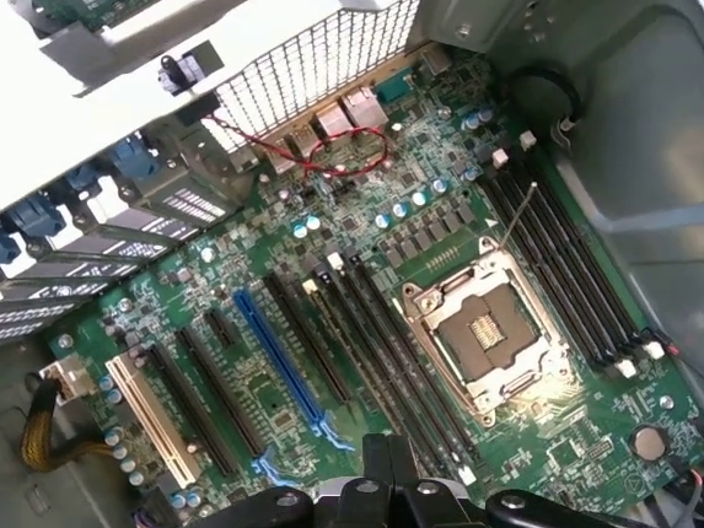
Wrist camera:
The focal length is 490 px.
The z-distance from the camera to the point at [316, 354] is 28.6 cm.
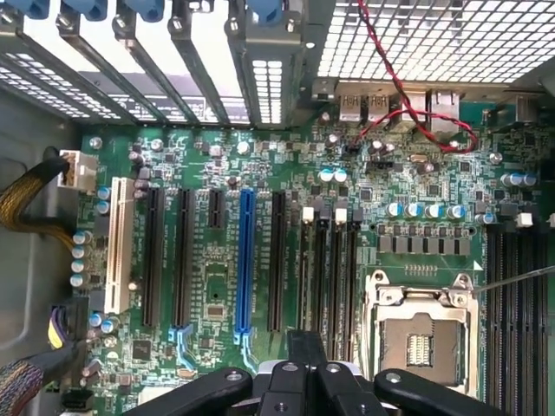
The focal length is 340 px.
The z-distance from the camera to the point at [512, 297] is 22.1 cm.
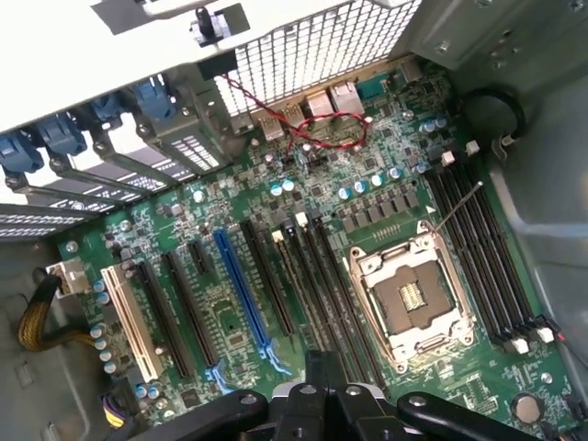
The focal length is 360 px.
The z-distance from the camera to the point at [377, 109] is 27.6 cm.
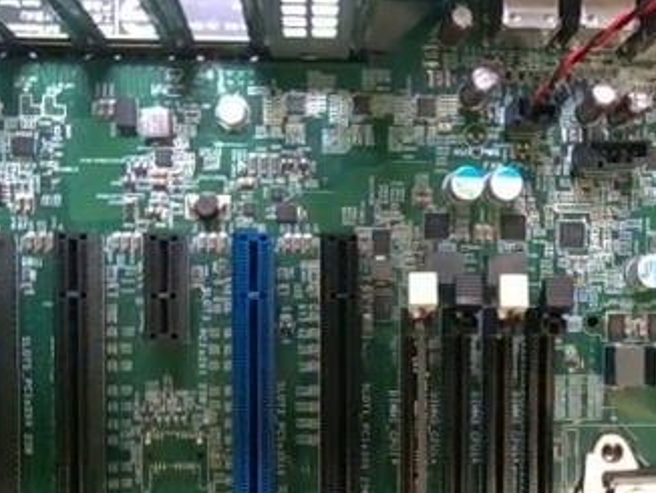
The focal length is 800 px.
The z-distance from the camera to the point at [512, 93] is 19.8 cm.
